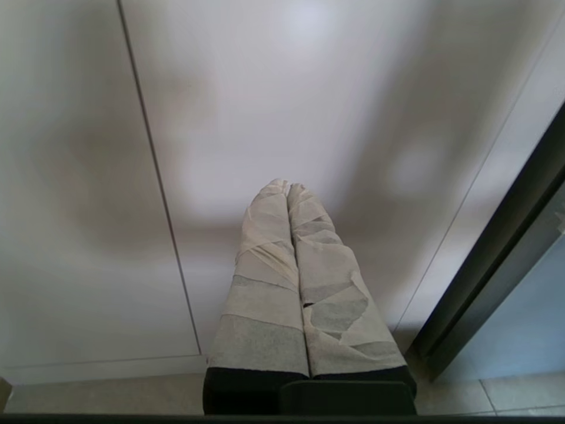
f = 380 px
The estimated depth of the surface at (158, 305) from the camera is 28.4 inches.
Of the surface at (507, 198) and the surface at (109, 100), the shallower in depth is the surface at (109, 100).
The distance from the camera to the pale cabinet door seen at (23, 176) is 18.1 inches.
The difference in camera distance, the surface at (154, 316) minus the surface at (92, 270), is 5.1 inches.
The distance separating the surface at (158, 305) and the pale cabinet door seen at (23, 176) is roughly 14.1 inches.
